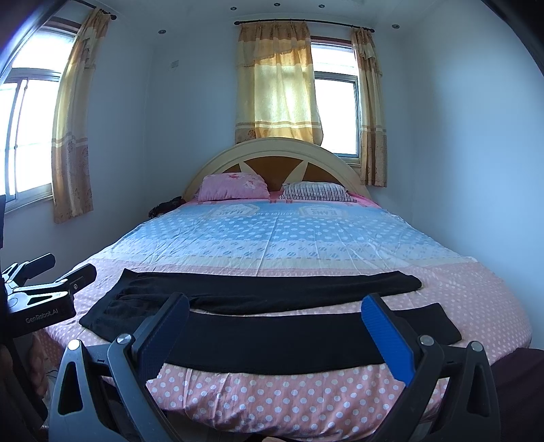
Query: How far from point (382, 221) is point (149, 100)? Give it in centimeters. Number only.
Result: 273.9
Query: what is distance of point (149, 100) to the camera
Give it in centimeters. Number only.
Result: 180.3
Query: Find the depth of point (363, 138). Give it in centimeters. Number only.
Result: 187.6
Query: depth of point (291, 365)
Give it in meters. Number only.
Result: 0.290
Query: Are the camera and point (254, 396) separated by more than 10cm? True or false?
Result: True.
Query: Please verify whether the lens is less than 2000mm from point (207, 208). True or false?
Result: True.
